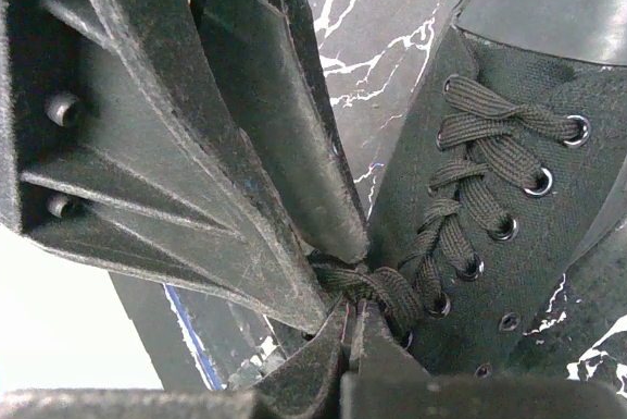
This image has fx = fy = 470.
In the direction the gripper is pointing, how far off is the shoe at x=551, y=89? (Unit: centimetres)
Still 4.0cm.
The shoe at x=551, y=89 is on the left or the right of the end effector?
Right!
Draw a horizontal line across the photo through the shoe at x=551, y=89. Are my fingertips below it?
Yes.
